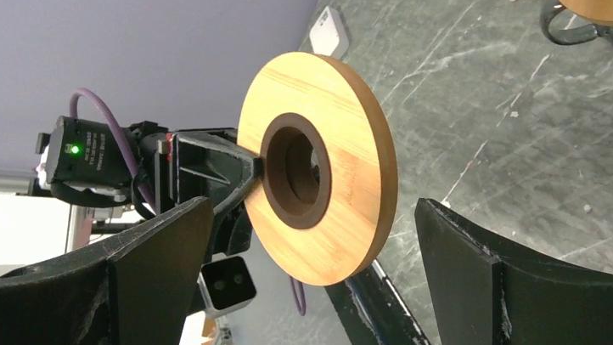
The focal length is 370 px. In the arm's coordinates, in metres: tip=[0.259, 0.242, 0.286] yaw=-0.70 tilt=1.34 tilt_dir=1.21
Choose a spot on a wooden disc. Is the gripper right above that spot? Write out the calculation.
Wooden disc: pixel (310, 109)
Going straight down, the gripper lands at: (599, 237)
Gap right in the image ≈ -0.012 m
Gap up in the image ≈ 0.048 m
Image right, in the arm's axes = (cos(yaw), sin(yaw)) = (cos(-0.70), sin(-0.70)) = (0.765, -0.644)
Image up, in the arm's axes = (-sin(yaw), cos(yaw)) = (0.644, 0.765)
Move = gap right × image right + gap up × image up = -0.012 × (0.765, -0.644) + 0.048 × (0.644, 0.765) = (0.022, 0.044) m
New position = tip + move = (0.259, 0.242) + (0.022, 0.044) = (0.281, 0.286) m
Distance to move = √(0.022² + 0.044²) = 0.049 m
Lined up (within 0.02 m)? 0.049 ≥ 0.02, so no
